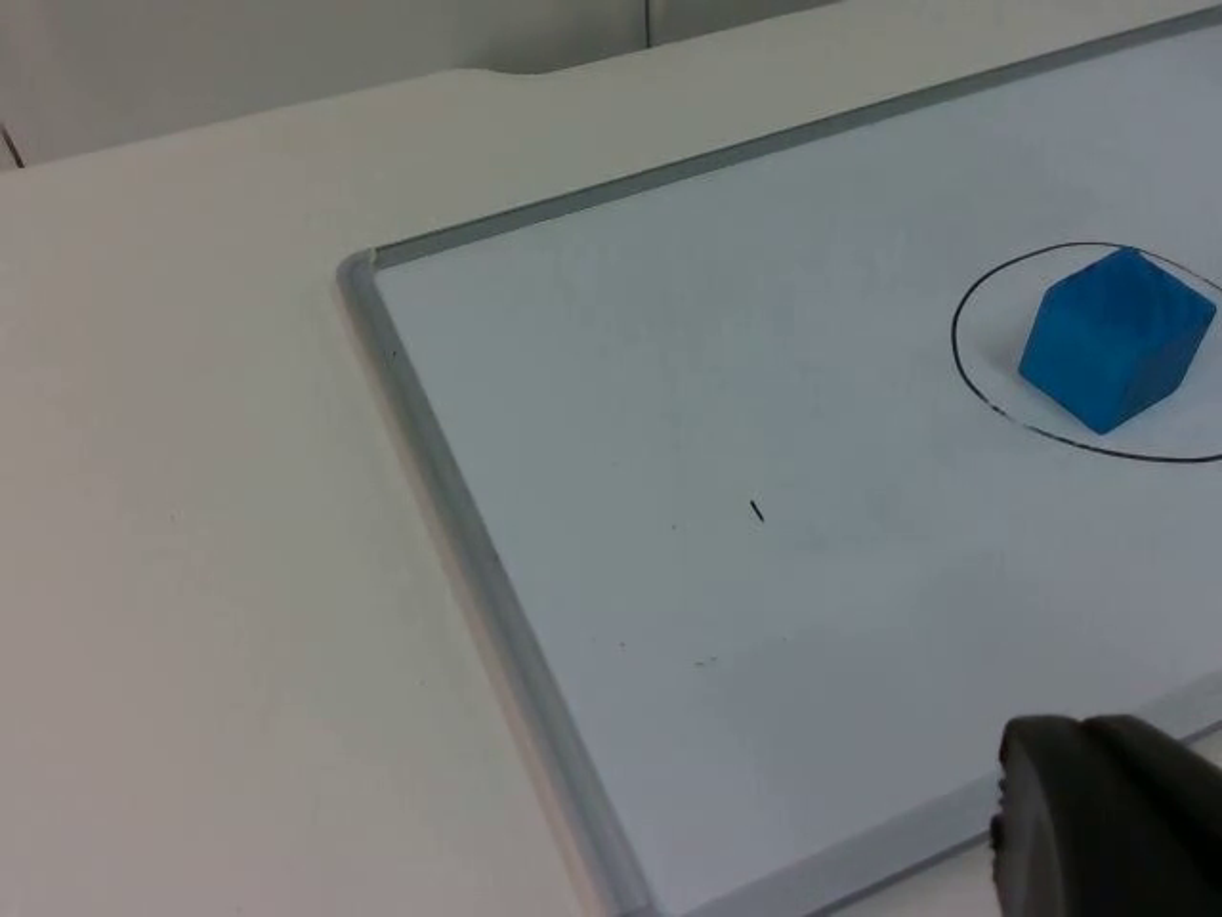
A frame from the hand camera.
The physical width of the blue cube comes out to 70 mm.
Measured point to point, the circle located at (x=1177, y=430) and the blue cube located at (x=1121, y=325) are 62 mm apart.
